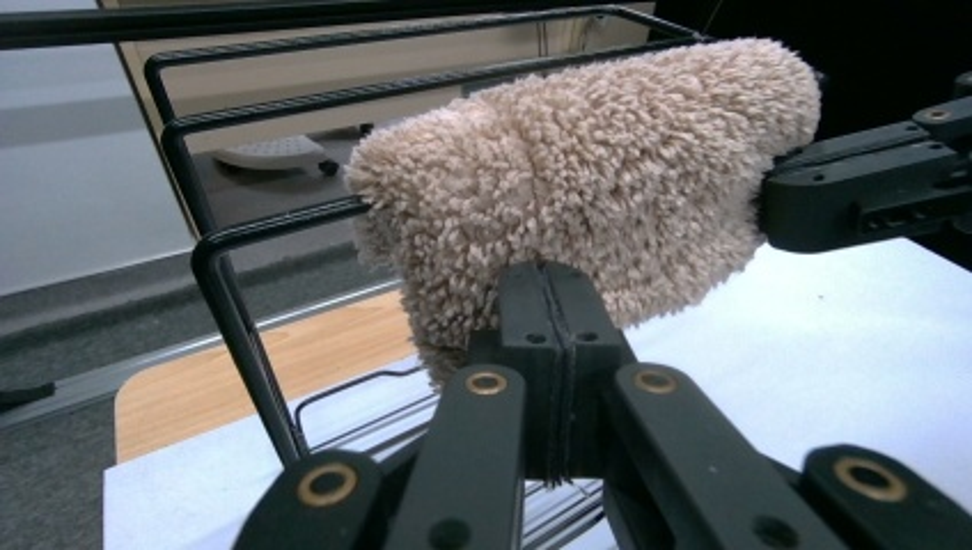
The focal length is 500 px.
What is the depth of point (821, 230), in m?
0.121
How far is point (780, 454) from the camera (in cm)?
35.5
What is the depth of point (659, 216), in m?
0.135
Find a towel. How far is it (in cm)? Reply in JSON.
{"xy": [588, 168], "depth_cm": 12.6}
